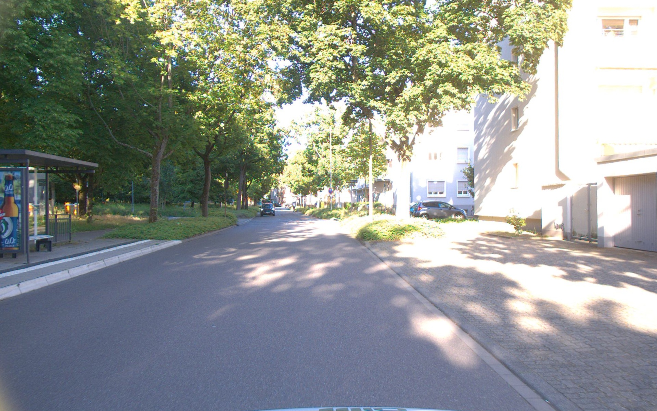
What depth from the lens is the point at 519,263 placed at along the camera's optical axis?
12.4m

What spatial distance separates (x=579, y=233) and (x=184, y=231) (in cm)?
1531

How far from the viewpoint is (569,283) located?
9.56 meters

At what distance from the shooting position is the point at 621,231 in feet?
50.9

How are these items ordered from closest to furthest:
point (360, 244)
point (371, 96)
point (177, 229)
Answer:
point (360, 244)
point (371, 96)
point (177, 229)

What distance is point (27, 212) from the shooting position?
12.6 meters

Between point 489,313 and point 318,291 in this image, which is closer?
point 489,313

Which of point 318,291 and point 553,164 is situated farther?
point 553,164

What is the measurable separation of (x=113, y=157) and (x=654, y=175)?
23.9m

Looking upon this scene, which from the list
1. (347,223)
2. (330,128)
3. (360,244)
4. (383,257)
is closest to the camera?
(383,257)

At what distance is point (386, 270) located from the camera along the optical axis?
12251 mm

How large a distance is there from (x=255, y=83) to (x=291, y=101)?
3.39m

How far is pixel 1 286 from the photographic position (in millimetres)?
9246

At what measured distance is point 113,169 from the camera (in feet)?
91.0

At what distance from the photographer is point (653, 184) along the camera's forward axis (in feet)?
46.3

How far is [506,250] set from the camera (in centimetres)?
1534

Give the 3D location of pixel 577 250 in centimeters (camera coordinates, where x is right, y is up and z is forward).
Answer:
(647, -122, 1469)

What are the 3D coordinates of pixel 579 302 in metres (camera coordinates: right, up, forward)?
(3.49, -1.35, 7.85)

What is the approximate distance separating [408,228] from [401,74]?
17.4ft

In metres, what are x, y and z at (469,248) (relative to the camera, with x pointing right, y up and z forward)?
(4.03, -1.31, 16.37)

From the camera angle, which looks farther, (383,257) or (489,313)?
(383,257)

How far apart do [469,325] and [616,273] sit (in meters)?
5.13

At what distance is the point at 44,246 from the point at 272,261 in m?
7.52
